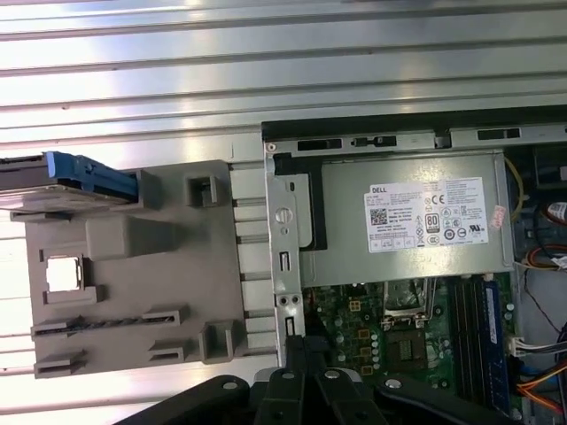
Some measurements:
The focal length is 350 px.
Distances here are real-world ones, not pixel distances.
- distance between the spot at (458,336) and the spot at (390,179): 8.9 in
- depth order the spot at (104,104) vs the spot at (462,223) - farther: The spot at (104,104)
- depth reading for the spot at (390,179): 8.7 in
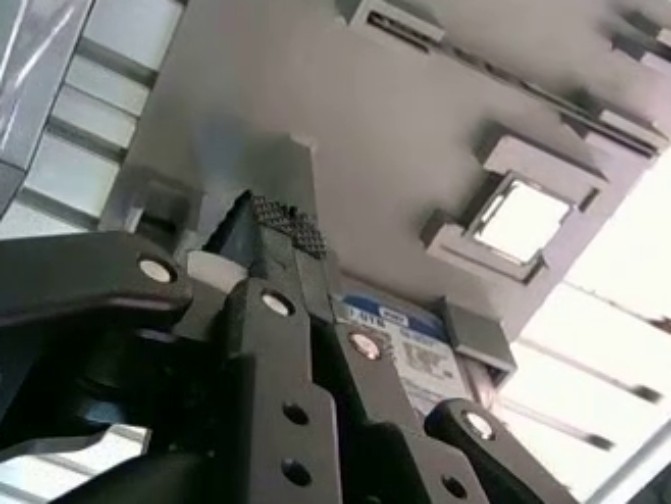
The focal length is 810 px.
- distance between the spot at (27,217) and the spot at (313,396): 12.5 in
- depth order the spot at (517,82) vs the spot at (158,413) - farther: The spot at (517,82)
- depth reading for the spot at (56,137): 14.3 in
